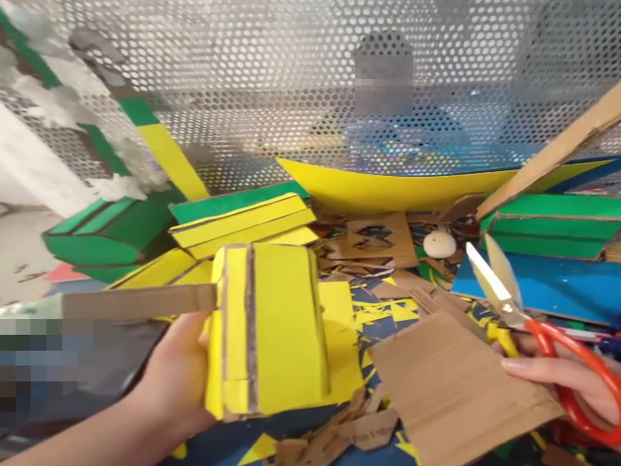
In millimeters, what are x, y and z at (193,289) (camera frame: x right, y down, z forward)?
(-87, 59, 246)

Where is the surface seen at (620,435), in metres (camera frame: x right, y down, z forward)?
(0.186, 0.162, 0.121)

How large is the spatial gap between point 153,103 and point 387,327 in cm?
51.9

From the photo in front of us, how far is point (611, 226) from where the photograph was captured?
287 millimetres

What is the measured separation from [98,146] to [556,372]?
0.604 metres

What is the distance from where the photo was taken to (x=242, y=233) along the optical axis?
42.3 centimetres

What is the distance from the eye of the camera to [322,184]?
1.391ft

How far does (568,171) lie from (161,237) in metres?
0.568

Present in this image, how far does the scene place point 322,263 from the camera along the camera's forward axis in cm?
45.2

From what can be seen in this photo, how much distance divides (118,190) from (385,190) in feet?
1.213

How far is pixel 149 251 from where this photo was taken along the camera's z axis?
444mm

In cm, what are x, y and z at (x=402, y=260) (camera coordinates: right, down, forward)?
(13.9, 5.3, 42.0)

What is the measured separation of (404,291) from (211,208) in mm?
323

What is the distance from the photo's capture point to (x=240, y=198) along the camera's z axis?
49.1 cm

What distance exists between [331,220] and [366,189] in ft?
0.471

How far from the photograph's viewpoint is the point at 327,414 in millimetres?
242

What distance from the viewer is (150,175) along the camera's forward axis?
1.702 feet

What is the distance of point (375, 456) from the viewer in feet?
0.664
